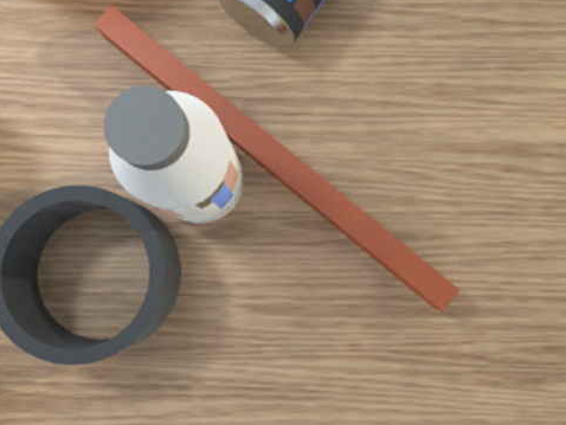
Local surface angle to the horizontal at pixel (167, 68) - 0°
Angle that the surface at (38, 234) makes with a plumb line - 0°
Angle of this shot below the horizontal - 85°
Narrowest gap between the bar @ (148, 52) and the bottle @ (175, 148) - 4 millimetres
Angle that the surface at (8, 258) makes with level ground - 89°
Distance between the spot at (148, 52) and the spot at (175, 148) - 151 millimetres
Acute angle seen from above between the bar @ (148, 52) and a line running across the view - 40°
